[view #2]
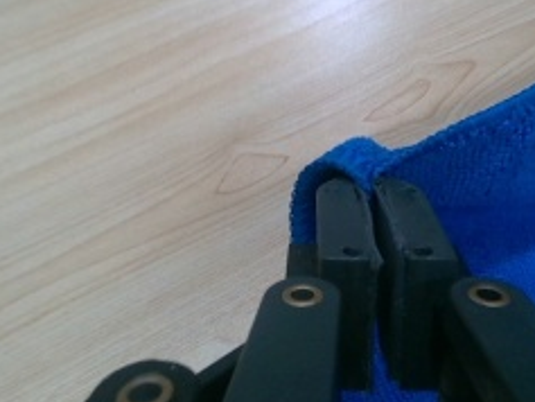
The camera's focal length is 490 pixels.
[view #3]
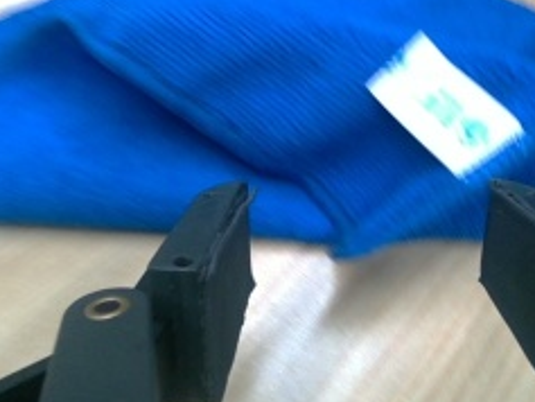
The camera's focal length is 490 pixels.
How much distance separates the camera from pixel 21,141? About 16.1 cm.
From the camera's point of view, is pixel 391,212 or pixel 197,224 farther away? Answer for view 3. The farther one is pixel 391,212.
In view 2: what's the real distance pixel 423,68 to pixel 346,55 Around 3.6 cm.
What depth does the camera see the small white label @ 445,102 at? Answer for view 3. That's 15.5 cm.
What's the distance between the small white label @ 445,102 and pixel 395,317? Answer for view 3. Around 7.1 cm, point to point.
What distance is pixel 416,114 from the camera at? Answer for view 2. Close to 20.3 cm.
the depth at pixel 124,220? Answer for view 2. The camera is 19.0 cm from pixel 124,220.
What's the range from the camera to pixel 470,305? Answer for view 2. It's roughly 6.7 cm from the lens.
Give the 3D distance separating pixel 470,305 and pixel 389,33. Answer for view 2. They're about 19.1 cm apart.
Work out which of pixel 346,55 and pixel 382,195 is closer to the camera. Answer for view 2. Pixel 382,195, it seems.
